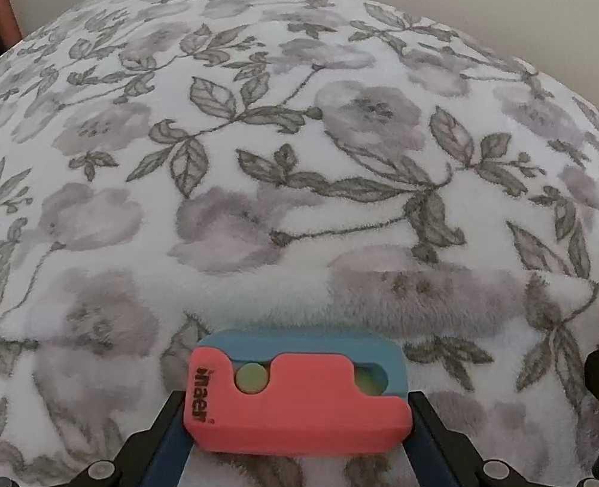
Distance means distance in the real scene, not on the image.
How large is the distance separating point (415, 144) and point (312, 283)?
11.1 centimetres

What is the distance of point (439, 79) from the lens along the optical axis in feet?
0.77

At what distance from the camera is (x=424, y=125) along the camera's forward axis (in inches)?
7.98

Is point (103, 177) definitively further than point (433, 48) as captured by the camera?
No

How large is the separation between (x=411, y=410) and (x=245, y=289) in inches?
2.88

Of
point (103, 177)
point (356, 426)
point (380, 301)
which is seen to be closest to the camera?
point (356, 426)

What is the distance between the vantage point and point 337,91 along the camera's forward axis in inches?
8.62

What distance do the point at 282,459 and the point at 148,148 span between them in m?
0.17

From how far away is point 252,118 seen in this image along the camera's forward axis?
0.670 feet

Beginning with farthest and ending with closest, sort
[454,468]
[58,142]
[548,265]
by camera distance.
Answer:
[58,142], [548,265], [454,468]

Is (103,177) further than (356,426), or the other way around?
(103,177)

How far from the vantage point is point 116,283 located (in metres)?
0.14

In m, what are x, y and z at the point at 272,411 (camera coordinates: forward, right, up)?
(0.098, -0.008, -0.048)

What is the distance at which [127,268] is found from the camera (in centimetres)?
14.3

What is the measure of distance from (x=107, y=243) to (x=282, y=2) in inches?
11.79

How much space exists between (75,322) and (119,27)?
1.102ft

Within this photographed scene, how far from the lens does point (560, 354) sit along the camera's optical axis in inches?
5.03

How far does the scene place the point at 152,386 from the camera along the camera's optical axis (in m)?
0.12

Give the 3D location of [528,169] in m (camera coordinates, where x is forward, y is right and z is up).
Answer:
(0.189, 0.136, 0.050)

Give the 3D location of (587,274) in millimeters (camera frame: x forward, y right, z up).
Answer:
(150, 151, -9)

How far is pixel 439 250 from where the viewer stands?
0.509 feet

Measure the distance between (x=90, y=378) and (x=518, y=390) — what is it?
0.17 m

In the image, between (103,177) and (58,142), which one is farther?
(58,142)
